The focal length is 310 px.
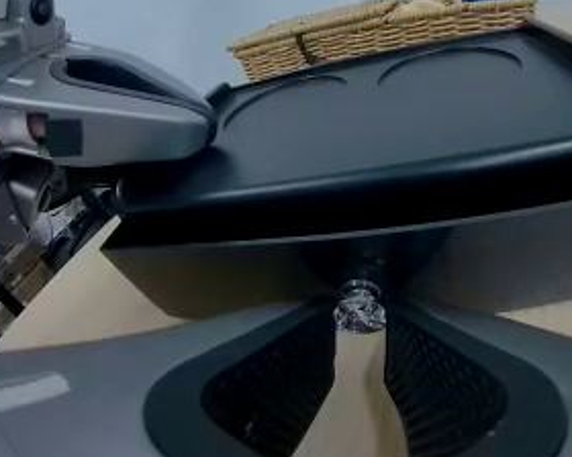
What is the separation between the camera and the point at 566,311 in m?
0.10

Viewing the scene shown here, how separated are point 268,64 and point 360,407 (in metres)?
0.30

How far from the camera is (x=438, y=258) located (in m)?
0.10

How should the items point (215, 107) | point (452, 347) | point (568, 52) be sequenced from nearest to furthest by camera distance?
1. point (452, 347)
2. point (568, 52)
3. point (215, 107)

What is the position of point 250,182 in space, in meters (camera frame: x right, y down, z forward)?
(-0.015, -0.018, 0.128)

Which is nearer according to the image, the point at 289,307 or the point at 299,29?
the point at 289,307

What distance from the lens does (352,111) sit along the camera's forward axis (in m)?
0.14

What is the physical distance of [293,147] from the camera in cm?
13.6

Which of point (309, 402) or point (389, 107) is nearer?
point (309, 402)

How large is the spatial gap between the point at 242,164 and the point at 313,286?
0.206 ft

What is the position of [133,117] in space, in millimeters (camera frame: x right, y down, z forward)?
(-70, -46, 131)

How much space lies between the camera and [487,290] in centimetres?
10.8

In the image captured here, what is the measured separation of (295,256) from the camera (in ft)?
0.39

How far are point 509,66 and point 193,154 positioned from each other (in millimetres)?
179

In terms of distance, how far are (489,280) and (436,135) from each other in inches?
2.41

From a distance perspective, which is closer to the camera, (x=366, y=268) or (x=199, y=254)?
(x=366, y=268)

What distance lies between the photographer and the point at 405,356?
0.311ft

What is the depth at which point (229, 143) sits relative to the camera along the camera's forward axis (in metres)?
0.17

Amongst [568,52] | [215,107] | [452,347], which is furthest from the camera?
[215,107]

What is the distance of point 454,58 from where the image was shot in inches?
5.74

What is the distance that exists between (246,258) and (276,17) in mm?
907

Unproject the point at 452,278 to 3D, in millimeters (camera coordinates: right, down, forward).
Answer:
(62, 22, 109)

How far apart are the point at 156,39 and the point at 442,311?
1411 millimetres
